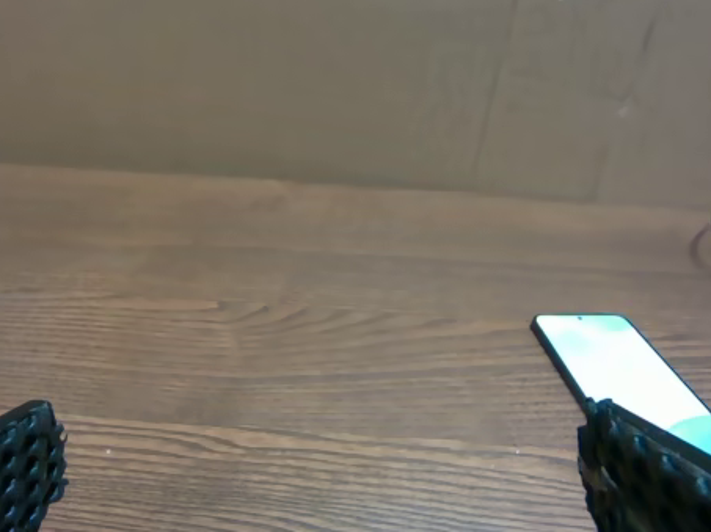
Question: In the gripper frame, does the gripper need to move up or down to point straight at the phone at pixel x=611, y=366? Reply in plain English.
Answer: Move down.

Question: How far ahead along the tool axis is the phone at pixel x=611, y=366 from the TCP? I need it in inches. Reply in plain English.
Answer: Looks like 8.1 inches.

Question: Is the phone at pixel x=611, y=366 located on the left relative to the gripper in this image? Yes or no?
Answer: no

